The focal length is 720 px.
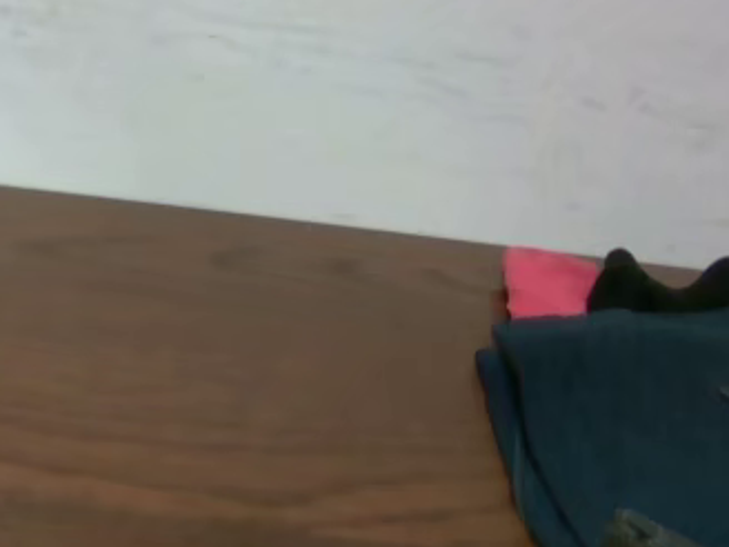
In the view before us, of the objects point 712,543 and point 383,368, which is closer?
point 712,543

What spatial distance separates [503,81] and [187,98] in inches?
9.45

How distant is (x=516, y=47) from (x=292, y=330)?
10.92 inches

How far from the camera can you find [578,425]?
37.7cm

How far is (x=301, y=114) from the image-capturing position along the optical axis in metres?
0.567

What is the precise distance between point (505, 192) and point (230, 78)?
24.3 cm

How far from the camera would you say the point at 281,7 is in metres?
0.529

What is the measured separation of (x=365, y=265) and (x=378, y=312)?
6.9 centimetres

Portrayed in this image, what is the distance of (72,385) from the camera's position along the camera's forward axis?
0.366 meters

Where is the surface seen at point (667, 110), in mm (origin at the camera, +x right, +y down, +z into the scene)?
(229, -125, 613)

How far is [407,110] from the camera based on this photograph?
0.580 m

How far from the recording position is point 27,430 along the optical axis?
12.98 inches

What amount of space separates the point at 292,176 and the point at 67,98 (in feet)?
0.612

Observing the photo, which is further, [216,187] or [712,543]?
[216,187]

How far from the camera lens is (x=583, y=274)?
0.581m

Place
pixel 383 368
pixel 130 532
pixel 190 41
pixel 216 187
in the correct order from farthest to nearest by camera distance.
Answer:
pixel 216 187
pixel 190 41
pixel 383 368
pixel 130 532

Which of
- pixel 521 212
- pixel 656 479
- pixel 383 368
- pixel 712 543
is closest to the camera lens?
pixel 712 543

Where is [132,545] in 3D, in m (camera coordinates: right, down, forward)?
(-0.097, 0.115, 0.287)

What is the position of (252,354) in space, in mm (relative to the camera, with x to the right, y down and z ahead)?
(-68, 49, 430)

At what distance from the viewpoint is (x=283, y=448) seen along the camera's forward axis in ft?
1.194

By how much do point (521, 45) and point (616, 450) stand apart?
326 mm

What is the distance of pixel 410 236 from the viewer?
636mm

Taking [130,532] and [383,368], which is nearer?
[130,532]
